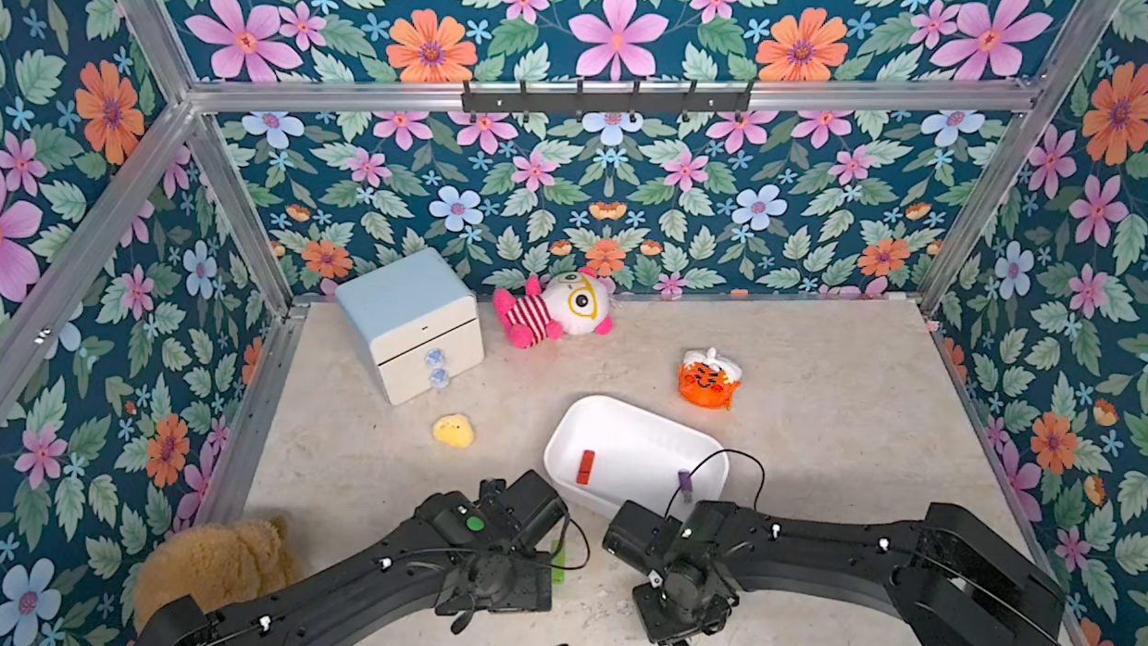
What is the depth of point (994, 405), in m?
1.09
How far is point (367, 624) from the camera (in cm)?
50.7
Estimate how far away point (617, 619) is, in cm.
87.3
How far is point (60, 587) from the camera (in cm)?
75.7
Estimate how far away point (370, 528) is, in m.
0.95
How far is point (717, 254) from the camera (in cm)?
119.7
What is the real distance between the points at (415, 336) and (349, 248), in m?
0.30
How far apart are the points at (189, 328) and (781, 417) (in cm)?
91.2
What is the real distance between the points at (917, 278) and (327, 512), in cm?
108.8
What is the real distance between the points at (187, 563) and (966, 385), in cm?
118.0
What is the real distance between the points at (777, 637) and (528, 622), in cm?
31.6
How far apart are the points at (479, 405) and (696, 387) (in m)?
0.34
